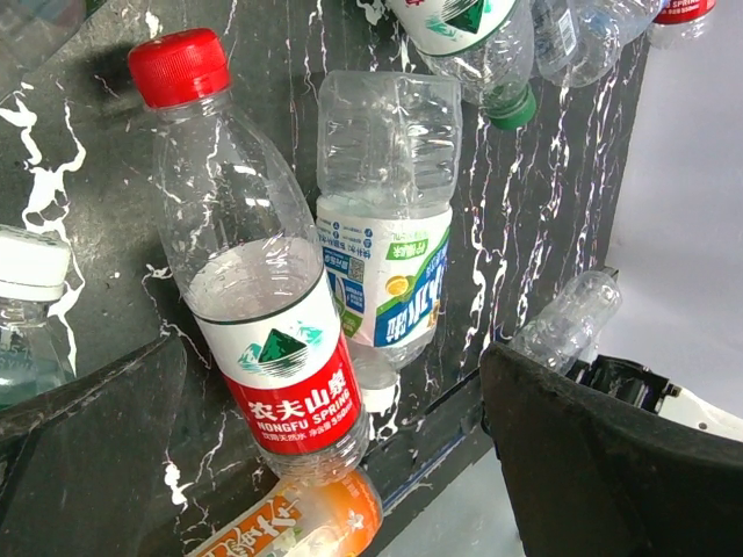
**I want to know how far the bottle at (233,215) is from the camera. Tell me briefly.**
18.0 centimeters or so.

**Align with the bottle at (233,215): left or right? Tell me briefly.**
Left!

